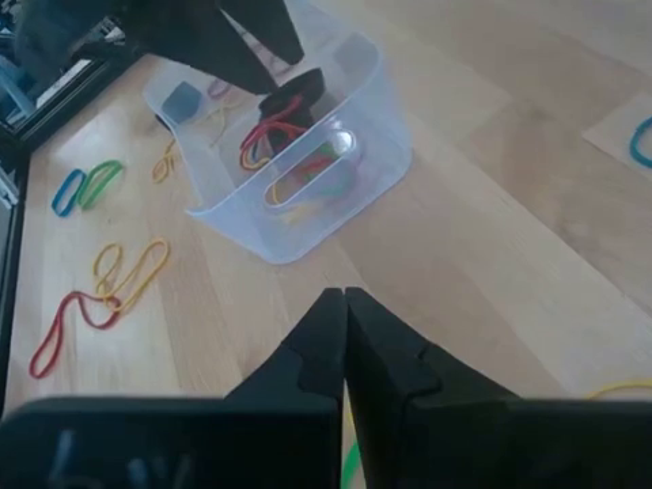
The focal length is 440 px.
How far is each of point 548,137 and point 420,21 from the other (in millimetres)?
163

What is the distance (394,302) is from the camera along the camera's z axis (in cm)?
24.4

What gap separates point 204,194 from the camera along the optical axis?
14.54 inches

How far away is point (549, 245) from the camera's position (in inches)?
8.75

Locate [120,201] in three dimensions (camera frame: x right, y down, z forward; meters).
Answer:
(-0.209, -0.043, 0.434)

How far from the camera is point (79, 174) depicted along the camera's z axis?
510mm

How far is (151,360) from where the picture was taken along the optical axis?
30.6 cm

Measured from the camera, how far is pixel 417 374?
0.067 m

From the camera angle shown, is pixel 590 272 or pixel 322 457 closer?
pixel 322 457

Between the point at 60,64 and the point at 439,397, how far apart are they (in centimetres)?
19.8

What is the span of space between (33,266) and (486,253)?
45.6 centimetres

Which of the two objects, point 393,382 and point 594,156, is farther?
point 594,156

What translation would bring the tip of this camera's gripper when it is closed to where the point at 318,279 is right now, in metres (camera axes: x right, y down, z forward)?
(-0.008, 0.003, 0.166)

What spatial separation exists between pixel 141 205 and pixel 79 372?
15.9 cm

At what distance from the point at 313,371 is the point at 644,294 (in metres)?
0.187

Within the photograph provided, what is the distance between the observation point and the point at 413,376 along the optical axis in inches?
2.60

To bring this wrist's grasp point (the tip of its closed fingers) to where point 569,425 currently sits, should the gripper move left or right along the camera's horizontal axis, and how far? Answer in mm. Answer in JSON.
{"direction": "right", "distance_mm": 16}

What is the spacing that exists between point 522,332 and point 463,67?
18.9 cm

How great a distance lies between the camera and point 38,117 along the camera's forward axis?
0.621 meters

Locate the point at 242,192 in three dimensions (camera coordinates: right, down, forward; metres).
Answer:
(-0.043, -0.027, 0.225)

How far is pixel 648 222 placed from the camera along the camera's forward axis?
8.16 inches

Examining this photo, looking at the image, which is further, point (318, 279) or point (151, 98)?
point (151, 98)

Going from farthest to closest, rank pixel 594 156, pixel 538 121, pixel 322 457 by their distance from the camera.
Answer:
1. pixel 538 121
2. pixel 594 156
3. pixel 322 457

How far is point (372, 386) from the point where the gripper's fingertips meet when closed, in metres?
0.032

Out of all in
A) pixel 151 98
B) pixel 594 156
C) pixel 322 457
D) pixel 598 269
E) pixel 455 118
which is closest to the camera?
pixel 322 457

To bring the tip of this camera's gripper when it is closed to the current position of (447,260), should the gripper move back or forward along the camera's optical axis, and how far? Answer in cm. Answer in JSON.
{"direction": "forward", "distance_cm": 13.3}

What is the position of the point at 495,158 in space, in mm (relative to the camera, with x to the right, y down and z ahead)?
(97, -50, 260)
